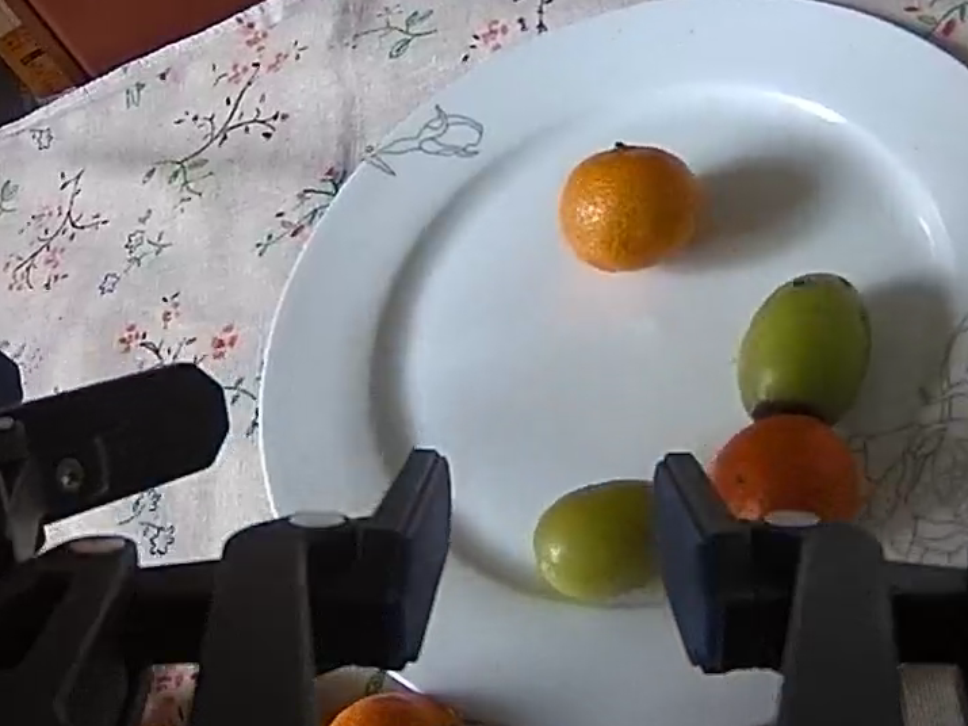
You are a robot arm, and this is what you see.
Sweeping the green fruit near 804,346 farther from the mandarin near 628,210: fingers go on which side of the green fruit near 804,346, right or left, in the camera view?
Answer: left
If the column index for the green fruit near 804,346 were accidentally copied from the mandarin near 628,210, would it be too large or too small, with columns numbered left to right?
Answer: too small
